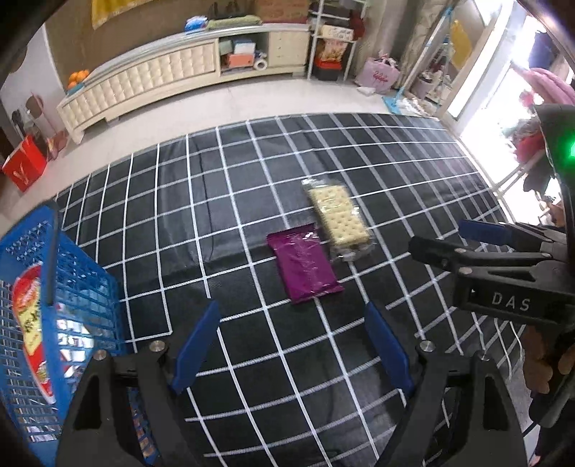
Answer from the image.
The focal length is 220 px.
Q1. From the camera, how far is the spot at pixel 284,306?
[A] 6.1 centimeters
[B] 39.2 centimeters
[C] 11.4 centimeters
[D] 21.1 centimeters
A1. D

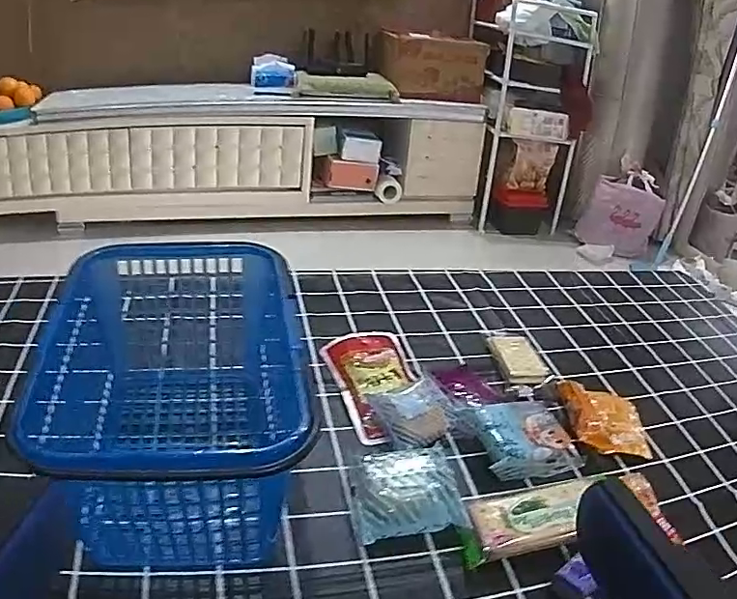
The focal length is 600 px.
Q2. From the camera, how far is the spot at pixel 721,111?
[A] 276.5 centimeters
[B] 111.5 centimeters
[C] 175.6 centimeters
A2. C

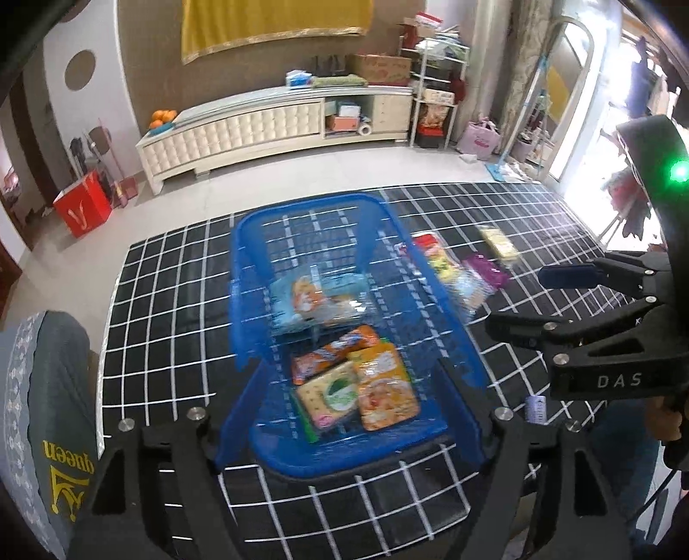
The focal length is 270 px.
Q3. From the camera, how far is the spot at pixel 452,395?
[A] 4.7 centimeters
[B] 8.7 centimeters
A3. B

